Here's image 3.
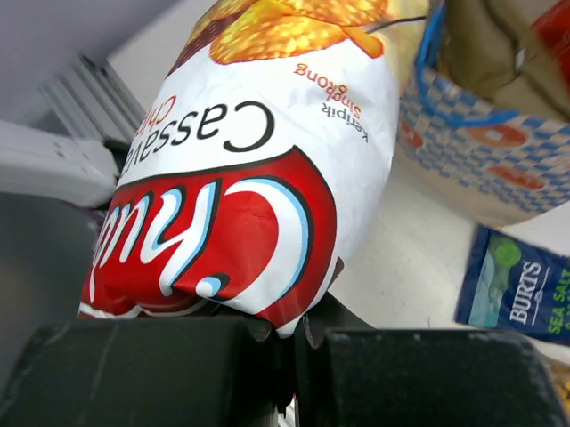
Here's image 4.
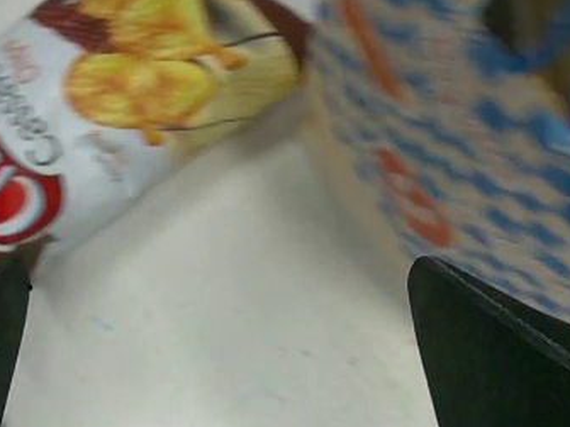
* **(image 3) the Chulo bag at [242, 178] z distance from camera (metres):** 0.090
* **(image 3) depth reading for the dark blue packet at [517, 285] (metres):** 0.434
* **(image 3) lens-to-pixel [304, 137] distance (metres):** 0.098
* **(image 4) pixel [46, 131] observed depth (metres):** 0.361
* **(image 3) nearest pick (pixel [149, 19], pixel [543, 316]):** pixel [543, 316]
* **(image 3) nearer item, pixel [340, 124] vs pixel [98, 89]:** pixel [340, 124]
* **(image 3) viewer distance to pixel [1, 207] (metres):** 0.543
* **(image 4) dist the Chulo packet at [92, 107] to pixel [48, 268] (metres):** 0.127
